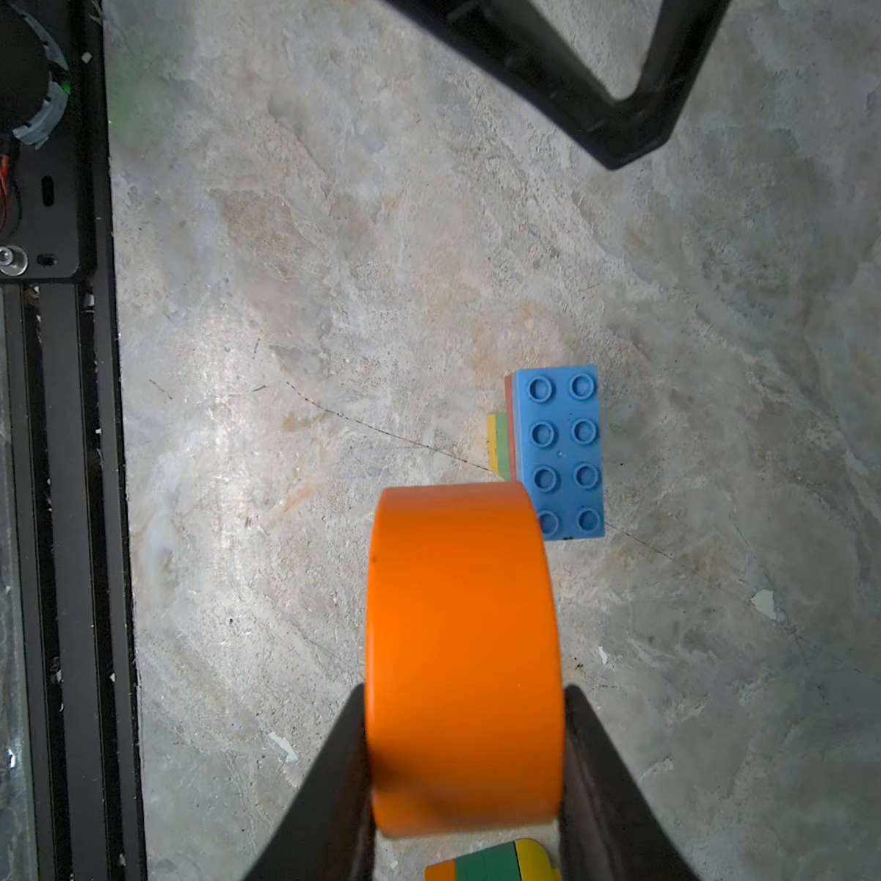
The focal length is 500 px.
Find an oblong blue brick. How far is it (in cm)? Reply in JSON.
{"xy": [560, 450], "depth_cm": 19.2}
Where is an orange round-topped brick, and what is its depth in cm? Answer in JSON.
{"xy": [457, 610], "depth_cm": 8.2}
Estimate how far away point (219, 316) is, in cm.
29.3
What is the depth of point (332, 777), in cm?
7.2
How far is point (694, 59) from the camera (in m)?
0.094
